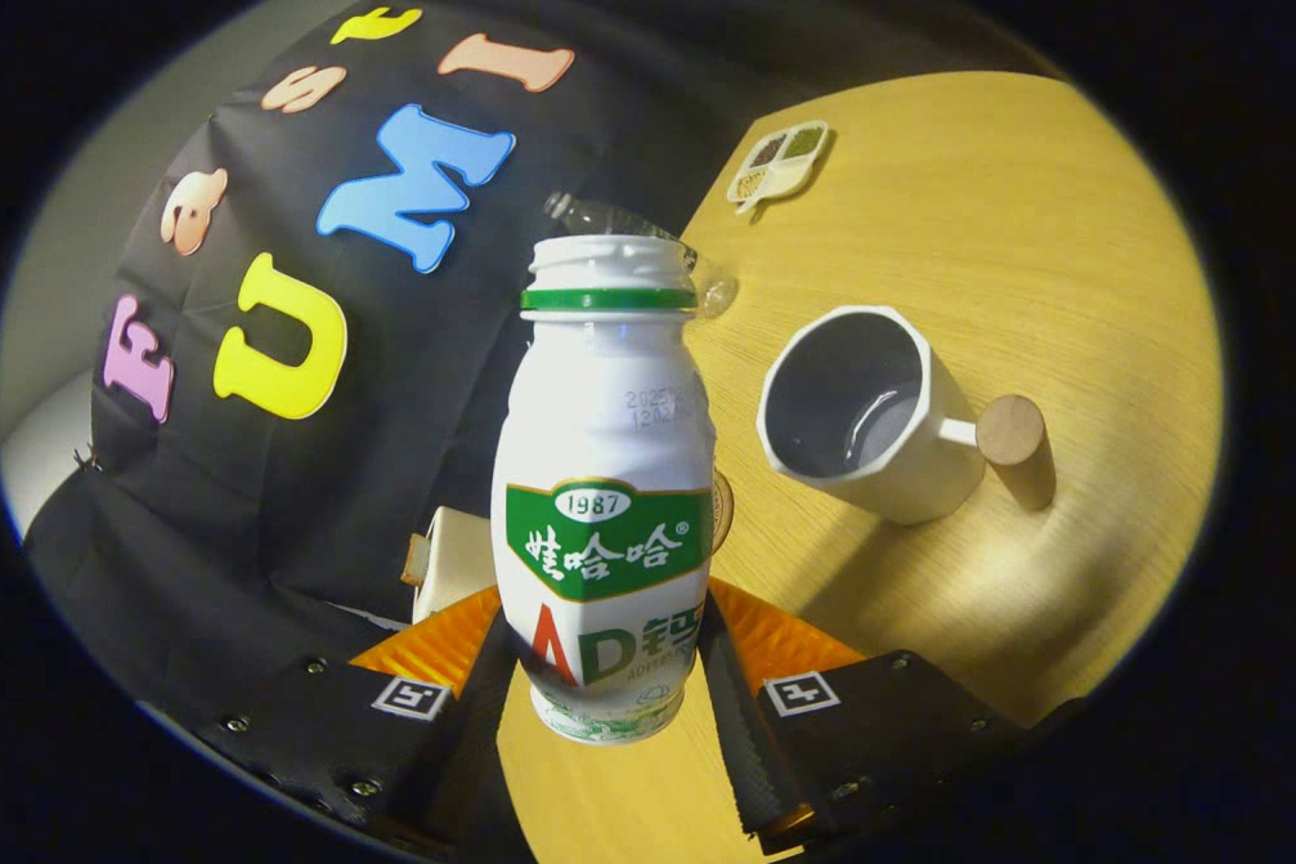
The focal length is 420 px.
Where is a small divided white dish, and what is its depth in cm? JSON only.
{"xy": [780, 162], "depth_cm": 42.6}
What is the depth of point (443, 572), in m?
0.413
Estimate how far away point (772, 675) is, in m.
0.074
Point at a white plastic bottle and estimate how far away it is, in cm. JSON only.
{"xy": [604, 480], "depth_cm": 7.8}
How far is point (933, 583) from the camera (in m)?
0.132
